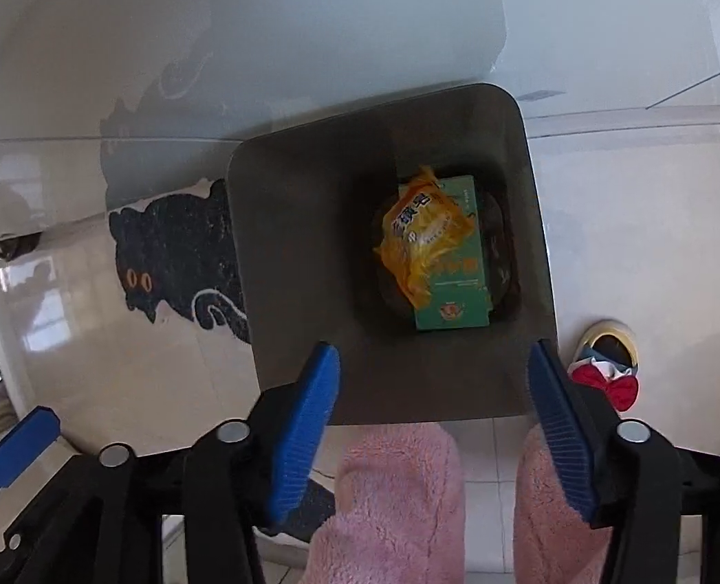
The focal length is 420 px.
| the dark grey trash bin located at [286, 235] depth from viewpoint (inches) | 12.7 |
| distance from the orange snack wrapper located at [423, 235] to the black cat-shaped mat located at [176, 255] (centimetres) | 60.8 |
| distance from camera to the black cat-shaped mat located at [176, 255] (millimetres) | 816 |
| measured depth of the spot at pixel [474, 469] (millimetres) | 718 |
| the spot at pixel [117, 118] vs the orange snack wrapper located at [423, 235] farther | orange snack wrapper located at [423, 235] |
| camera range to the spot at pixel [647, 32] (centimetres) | 13.4 |
